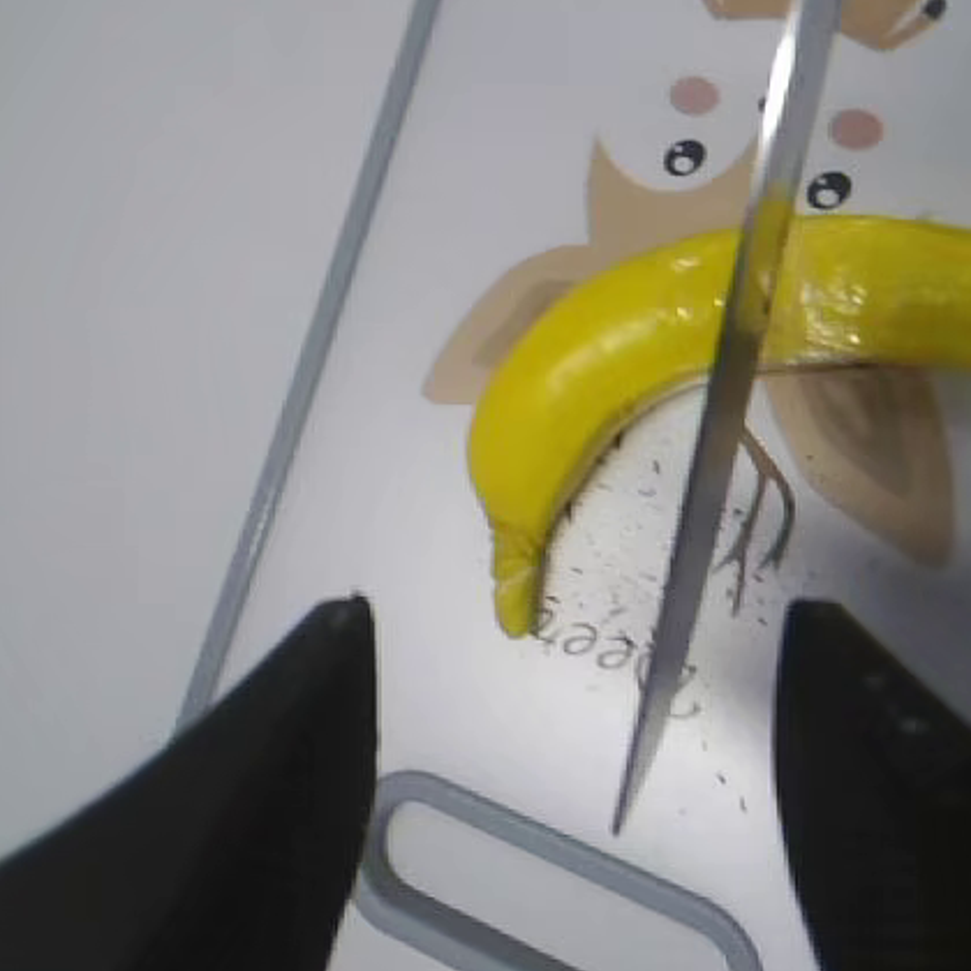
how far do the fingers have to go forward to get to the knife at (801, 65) Approximately 19.7 centimetres.
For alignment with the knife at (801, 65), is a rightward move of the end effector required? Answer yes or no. Yes.
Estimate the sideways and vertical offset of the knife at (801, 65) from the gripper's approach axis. Right by 6.0 centimetres, up by 4.7 centimetres.
